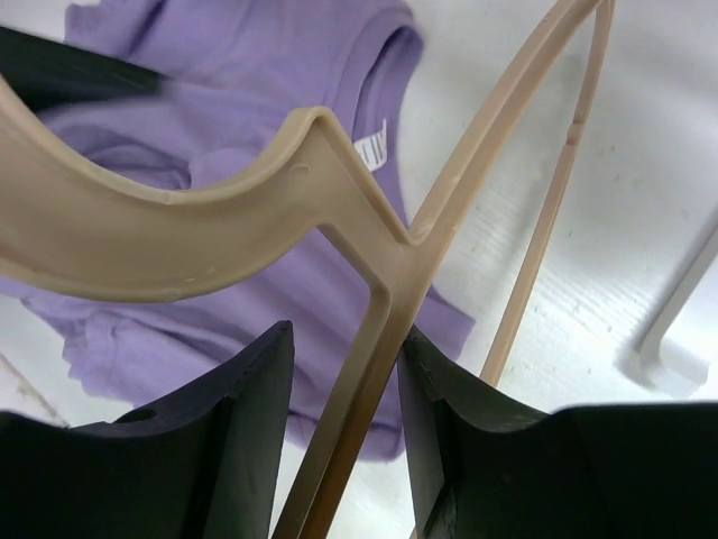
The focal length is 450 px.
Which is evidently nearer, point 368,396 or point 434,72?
point 368,396

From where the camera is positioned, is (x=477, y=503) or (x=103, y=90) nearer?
(x=477, y=503)

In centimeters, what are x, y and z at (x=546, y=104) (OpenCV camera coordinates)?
(12.1, -10.9, 28.7)

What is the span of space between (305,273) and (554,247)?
0.163 meters

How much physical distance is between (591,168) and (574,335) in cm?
10.6

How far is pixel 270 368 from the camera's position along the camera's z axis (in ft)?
0.348

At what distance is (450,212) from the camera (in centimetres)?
12.4

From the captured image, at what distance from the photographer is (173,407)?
7.9cm

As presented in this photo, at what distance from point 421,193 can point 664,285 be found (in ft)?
0.526

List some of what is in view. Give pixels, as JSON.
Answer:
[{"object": "stiff hanger", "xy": [381, 304]}]

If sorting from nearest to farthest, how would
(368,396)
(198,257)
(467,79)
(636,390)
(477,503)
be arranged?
(477,503), (198,257), (368,396), (636,390), (467,79)

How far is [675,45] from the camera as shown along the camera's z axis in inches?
10.74

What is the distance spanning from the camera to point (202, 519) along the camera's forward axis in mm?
66

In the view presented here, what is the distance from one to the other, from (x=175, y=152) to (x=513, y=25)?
0.811ft

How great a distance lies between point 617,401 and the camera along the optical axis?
270 mm

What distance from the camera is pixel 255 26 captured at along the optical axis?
333 millimetres

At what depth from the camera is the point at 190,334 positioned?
0.970 feet

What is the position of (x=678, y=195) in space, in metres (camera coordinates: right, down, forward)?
(0.194, -0.047, 0.268)
